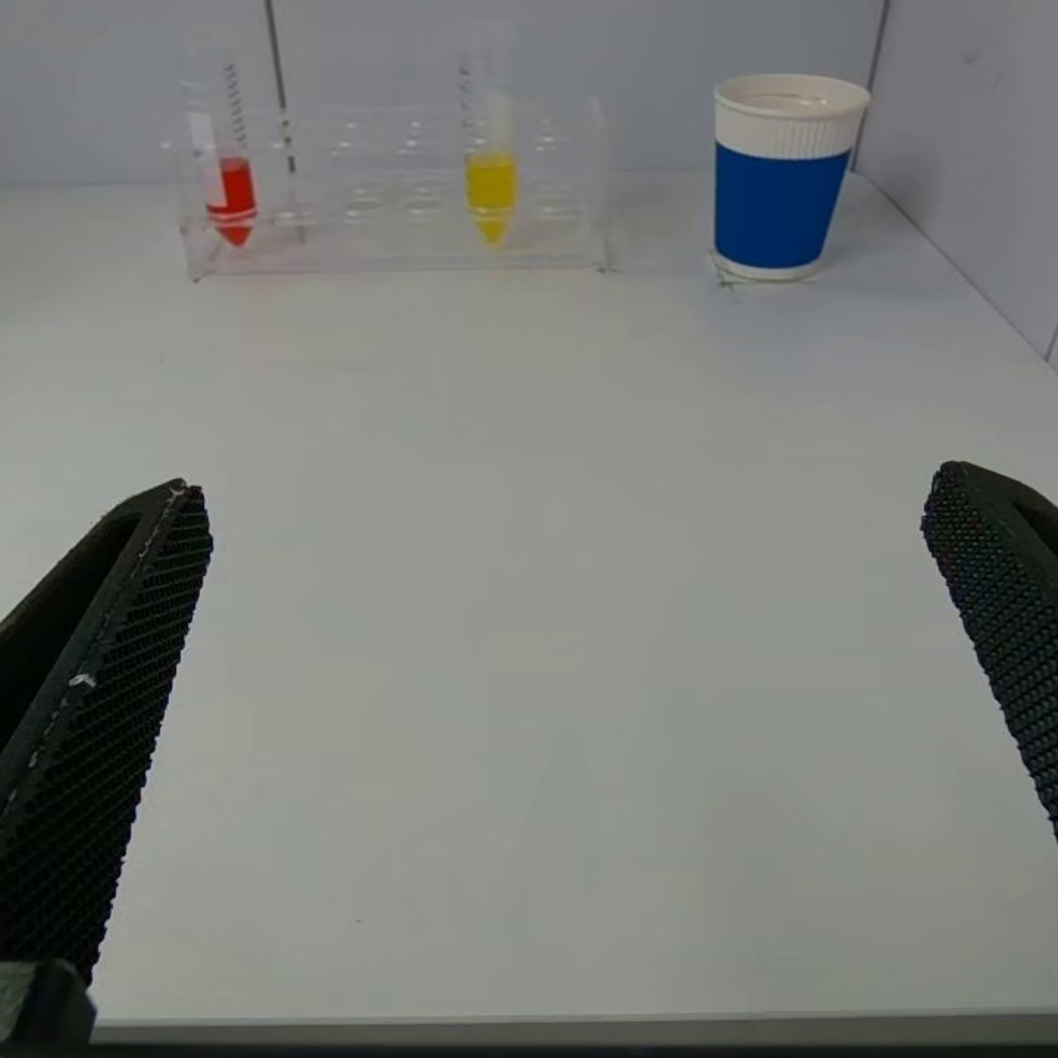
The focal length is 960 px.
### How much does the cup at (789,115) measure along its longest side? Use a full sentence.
Tip to tip, the cup at (789,115) measures about 10.9 cm.

